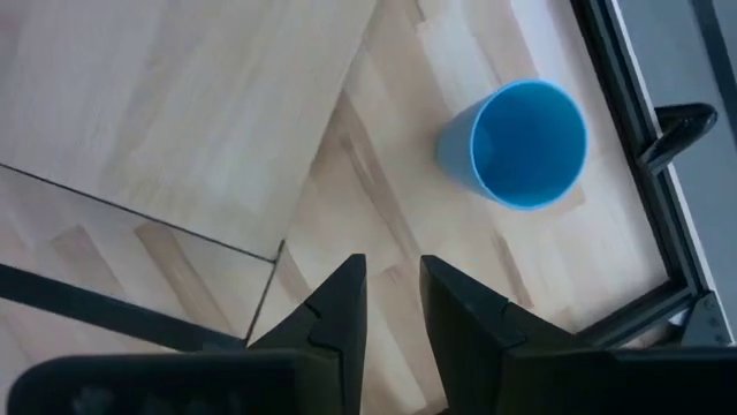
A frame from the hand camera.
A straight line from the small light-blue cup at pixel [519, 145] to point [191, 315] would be 30.0 cm long.
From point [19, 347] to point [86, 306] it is 25.4 cm.
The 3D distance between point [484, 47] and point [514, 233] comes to 16.6 cm.
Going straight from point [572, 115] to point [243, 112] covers 21.5 cm.
